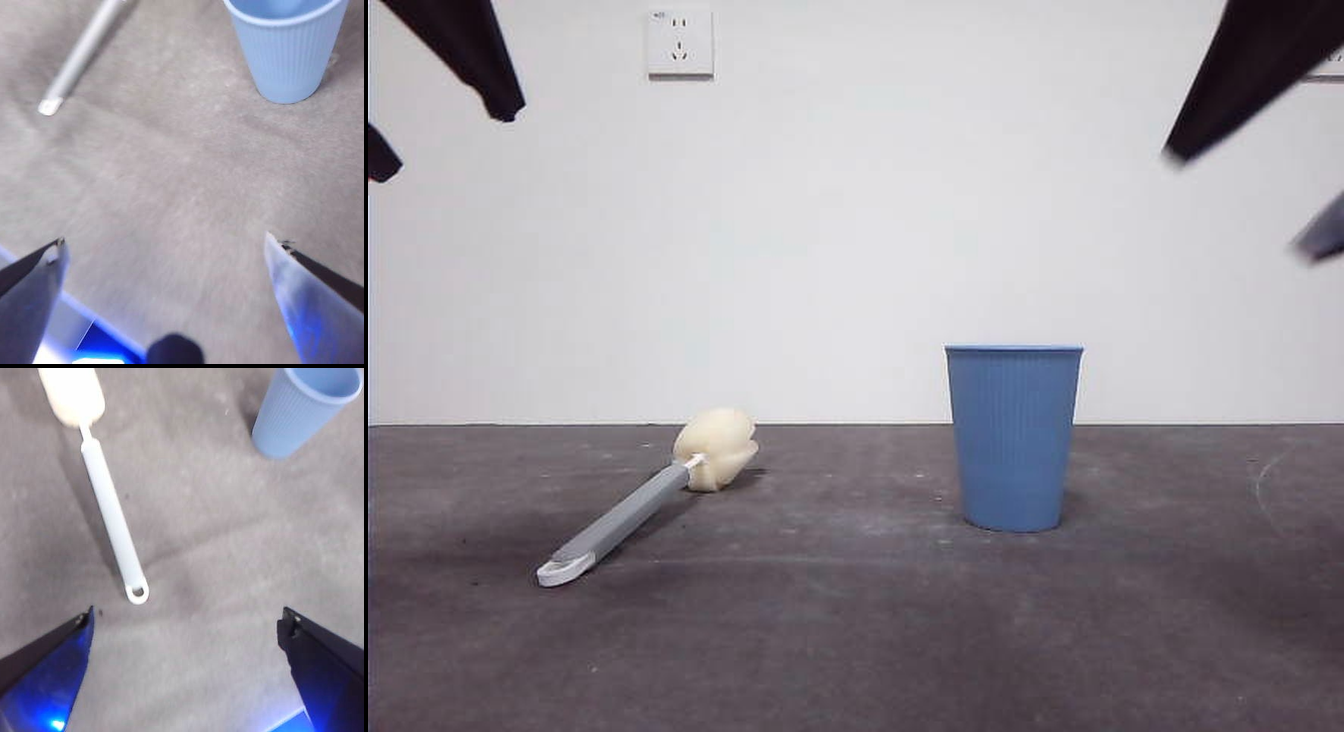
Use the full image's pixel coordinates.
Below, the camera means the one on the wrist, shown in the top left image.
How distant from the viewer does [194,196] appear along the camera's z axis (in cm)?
30.1

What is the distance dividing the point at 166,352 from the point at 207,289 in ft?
0.184

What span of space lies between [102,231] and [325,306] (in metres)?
0.259

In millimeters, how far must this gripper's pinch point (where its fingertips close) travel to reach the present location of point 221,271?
152

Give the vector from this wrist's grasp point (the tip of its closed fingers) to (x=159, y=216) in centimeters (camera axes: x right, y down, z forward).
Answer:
(-1.5, 0.5, 17.0)

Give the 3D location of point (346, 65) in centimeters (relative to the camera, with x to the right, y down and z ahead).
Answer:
(14.3, -10.1, 30.4)

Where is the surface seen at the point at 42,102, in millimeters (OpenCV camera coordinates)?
(-161, -92, 390)

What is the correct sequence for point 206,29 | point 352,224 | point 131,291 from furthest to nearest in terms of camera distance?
point 206,29 > point 131,291 > point 352,224

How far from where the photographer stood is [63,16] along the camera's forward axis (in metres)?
0.432

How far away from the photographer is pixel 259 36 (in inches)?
8.93

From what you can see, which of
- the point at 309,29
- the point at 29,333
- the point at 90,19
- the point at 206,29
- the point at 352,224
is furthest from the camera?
the point at 90,19

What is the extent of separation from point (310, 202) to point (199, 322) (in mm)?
127

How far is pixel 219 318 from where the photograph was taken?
0.263 meters

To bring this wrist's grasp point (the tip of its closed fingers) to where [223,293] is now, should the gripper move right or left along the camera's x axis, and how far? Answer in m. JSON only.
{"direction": "right", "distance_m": 0.037}

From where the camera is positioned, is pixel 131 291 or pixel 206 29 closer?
pixel 131 291

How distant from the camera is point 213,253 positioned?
0.918 ft

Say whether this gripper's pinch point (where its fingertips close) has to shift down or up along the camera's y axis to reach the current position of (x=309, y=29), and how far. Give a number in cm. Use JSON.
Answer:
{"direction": "up", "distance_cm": 11.6}

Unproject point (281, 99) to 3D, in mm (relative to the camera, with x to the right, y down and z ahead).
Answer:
(85, -71, 299)

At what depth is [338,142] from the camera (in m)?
0.283

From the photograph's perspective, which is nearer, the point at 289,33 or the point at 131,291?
the point at 289,33

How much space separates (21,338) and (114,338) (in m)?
0.230

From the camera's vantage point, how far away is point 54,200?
33.9cm

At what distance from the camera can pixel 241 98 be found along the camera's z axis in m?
0.322

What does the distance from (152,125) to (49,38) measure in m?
0.204

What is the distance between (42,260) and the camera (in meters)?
0.090

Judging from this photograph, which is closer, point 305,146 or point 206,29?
point 305,146

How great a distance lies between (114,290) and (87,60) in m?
0.258
